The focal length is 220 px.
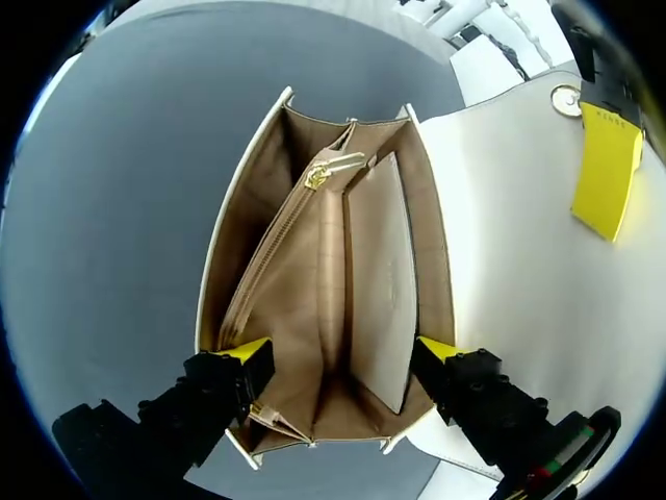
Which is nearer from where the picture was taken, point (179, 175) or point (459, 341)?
point (459, 341)

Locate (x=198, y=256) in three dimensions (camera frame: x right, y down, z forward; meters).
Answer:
(-0.122, -0.001, 0.154)

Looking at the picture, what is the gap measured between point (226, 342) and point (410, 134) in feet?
0.513

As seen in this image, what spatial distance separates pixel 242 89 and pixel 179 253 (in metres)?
0.184

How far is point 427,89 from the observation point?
0.285m

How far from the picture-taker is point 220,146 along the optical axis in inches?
6.38

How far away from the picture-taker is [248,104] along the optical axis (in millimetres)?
172

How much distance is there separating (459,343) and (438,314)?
20 millimetres

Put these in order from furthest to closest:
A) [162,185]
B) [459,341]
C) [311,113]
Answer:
[311,113]
[162,185]
[459,341]

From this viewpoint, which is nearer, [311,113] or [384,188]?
[384,188]

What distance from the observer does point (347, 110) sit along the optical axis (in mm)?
217

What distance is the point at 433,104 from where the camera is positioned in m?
0.285

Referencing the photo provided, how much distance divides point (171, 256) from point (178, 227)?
26 millimetres

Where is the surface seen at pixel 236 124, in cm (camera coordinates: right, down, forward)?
(-10.6, -13.1, 16.8)

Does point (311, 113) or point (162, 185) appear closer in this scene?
point (162, 185)

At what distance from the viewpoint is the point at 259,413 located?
0.075m

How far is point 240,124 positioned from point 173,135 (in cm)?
7.3

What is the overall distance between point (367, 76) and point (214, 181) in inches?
9.97

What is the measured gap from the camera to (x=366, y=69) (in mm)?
235

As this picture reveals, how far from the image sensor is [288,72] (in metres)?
0.189

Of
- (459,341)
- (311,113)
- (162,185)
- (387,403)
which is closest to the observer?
(459,341)

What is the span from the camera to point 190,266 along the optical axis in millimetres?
151

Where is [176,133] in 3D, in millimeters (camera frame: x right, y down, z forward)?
(-165, -122, 142)
